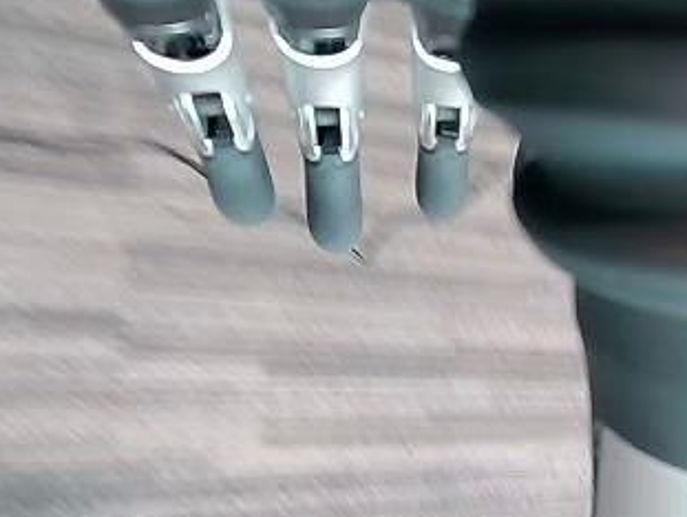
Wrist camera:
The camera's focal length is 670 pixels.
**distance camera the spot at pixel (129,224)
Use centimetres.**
58.7 cm

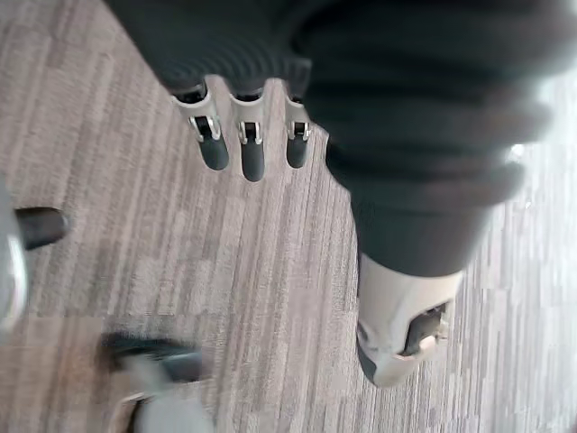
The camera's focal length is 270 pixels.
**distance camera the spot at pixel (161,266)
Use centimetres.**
56.6 cm

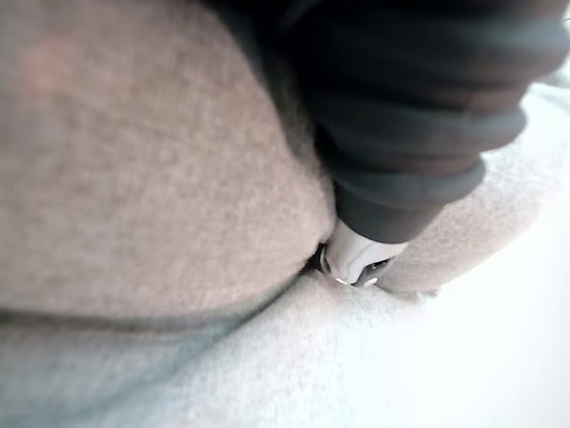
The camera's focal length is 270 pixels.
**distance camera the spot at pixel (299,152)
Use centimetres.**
6.7 cm

